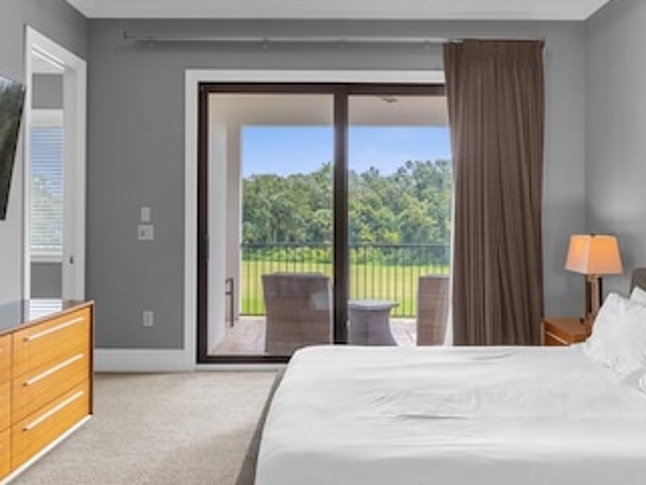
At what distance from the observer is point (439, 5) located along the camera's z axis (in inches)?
203

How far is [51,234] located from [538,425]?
222 inches

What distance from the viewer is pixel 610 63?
15.6 ft

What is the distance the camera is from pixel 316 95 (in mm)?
5522

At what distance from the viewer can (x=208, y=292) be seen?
5625 mm

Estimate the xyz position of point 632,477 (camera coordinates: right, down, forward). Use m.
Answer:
(0.90, 0.68, 2.02)

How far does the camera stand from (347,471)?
2064 mm

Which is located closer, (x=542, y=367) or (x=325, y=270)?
(x=542, y=367)

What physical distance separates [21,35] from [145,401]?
98.1 inches

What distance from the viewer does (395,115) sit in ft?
18.1

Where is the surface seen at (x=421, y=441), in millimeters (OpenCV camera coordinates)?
(317, 635, 2231)

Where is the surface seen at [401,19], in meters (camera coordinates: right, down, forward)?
(0.61, -1.74, 5.27)

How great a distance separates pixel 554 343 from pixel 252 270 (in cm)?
241

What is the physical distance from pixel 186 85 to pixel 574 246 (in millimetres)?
3149

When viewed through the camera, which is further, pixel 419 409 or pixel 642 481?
pixel 419 409

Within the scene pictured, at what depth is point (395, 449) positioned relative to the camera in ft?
7.03

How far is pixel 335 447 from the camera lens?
215 cm

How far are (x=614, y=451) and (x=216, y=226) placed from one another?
4019 mm

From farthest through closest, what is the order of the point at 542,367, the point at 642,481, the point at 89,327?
1. the point at 89,327
2. the point at 542,367
3. the point at 642,481

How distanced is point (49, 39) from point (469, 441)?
391 centimetres

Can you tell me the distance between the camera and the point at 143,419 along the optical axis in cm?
431

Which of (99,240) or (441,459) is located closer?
(441,459)

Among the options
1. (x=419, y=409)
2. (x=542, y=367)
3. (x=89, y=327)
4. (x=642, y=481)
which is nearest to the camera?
(x=642, y=481)
